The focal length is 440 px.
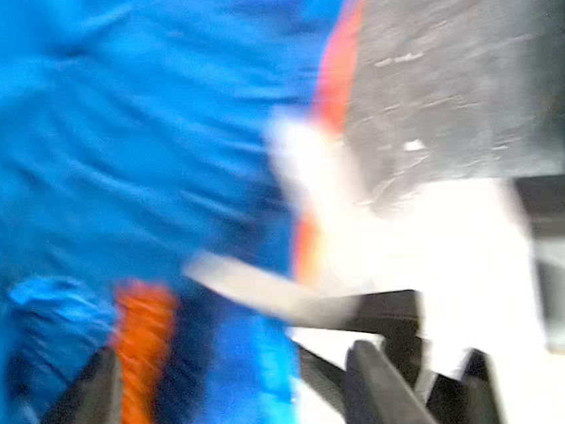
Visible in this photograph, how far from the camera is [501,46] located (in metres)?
0.265

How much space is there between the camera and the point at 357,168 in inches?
9.19

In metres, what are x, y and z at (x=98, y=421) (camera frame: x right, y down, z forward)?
(-0.032, 0.033, 0.080)

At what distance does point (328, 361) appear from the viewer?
0.689 ft

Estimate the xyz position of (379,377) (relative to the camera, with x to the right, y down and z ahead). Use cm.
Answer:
(1.6, 2.6, 8.6)

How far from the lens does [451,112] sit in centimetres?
25.9

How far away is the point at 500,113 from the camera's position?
282 mm

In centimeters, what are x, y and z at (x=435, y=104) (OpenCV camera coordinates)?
(8.3, -5.7, 25.0)

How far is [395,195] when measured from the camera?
0.833 feet

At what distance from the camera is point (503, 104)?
28.0cm

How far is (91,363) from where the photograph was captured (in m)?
0.090

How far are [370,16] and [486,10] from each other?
8.5 cm

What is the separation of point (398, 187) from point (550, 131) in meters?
0.136

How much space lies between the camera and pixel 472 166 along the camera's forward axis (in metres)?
0.282
